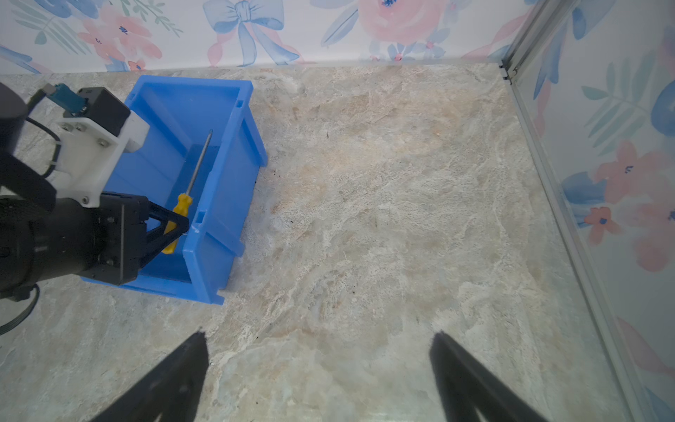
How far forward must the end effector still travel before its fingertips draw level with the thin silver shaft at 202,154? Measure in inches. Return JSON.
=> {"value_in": 10.6}
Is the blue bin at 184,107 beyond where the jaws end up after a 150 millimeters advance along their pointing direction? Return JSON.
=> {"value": true}
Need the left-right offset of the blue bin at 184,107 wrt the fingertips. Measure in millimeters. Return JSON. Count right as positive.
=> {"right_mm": -202}
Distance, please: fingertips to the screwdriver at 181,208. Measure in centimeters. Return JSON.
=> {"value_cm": 26.9}
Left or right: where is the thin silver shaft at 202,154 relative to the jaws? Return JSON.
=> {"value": "left"}
